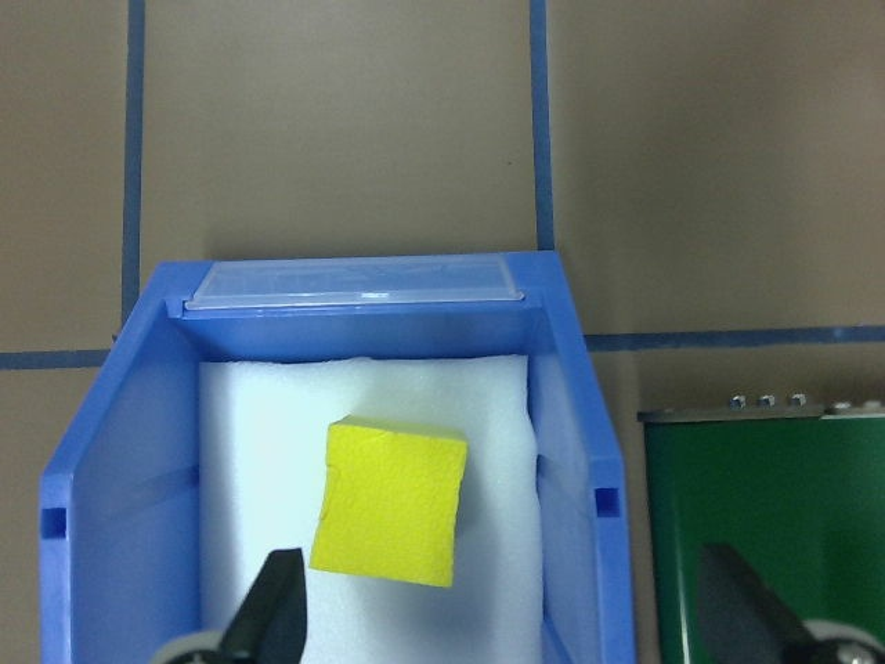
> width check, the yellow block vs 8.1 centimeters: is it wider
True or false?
False
